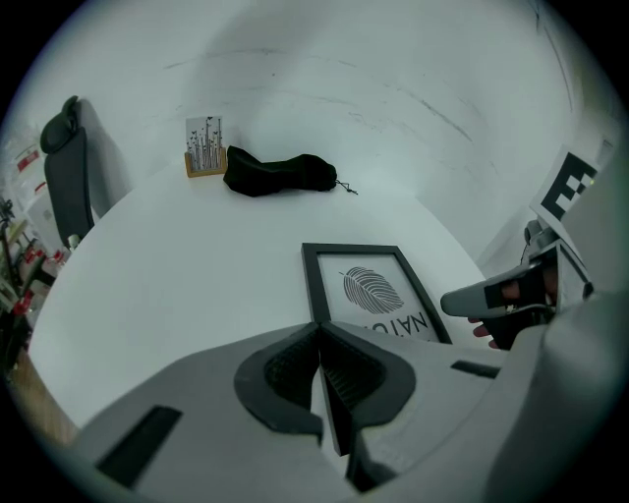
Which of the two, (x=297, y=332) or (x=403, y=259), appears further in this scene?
(x=403, y=259)

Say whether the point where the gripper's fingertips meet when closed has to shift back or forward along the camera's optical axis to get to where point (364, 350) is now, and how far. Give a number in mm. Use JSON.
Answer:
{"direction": "back", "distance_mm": 43}

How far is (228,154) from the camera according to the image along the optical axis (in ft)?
0.969

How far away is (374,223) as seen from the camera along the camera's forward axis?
0.932ft

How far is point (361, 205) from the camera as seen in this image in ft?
1.076

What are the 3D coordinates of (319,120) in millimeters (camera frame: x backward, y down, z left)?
(-324, -349, -11)

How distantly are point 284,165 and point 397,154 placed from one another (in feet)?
1.208

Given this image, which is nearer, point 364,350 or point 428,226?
point 364,350

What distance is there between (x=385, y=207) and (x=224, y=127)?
489mm

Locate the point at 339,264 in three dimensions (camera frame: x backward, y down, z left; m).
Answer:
(-0.178, 0.018, -0.029)

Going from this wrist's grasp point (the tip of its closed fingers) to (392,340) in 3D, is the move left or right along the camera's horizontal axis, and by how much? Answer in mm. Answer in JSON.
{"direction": "right", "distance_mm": 36}

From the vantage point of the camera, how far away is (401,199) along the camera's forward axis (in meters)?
0.433

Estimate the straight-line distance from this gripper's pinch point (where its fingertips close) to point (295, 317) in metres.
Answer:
0.037

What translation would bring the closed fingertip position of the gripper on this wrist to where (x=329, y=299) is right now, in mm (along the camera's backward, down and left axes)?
(-35, -3, -6)

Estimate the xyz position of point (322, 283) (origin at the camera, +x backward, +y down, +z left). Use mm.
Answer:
(-151, 35, -7)

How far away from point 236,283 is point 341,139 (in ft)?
1.460

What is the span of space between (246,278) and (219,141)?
0.364 meters

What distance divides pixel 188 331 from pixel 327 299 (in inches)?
5.39

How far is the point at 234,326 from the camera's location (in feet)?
0.376

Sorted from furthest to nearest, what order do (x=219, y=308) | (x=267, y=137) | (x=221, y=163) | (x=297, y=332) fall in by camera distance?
1. (x=267, y=137)
2. (x=221, y=163)
3. (x=219, y=308)
4. (x=297, y=332)

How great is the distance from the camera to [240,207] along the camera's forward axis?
23.4 centimetres

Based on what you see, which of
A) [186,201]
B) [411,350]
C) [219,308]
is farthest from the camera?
[186,201]

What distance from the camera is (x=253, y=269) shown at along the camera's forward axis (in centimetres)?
15.9

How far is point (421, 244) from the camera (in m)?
0.273

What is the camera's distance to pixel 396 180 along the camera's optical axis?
46.5cm

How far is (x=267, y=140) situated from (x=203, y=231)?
325 mm

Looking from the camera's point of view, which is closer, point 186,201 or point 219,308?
point 219,308
